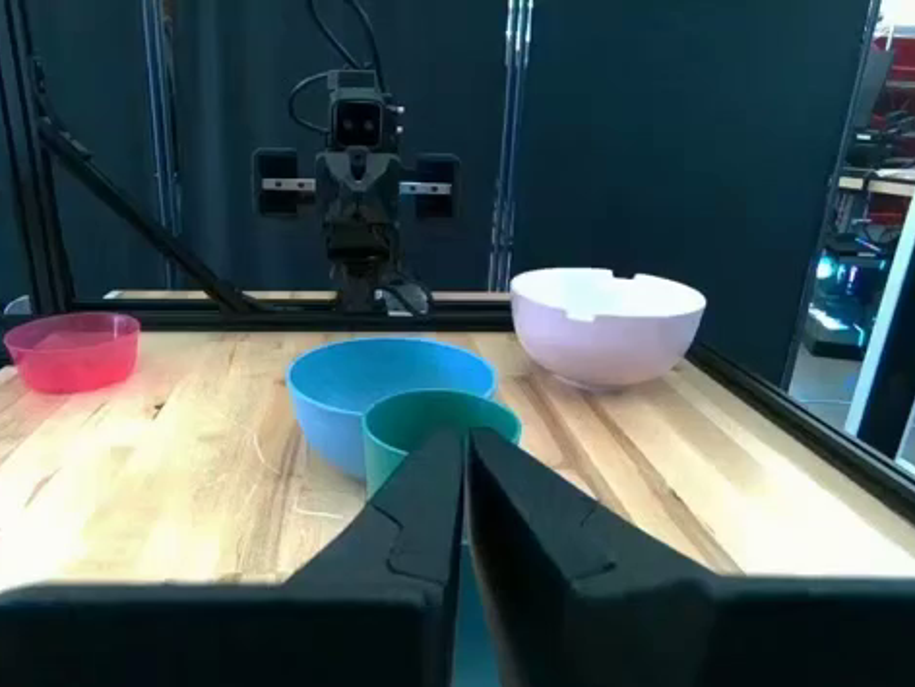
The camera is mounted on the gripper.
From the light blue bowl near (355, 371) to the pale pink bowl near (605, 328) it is 21.5 cm.
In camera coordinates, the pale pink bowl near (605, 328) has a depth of 53.2 cm.
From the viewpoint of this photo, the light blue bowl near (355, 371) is 48.6 cm away.
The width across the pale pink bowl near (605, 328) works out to 15.5 cm.
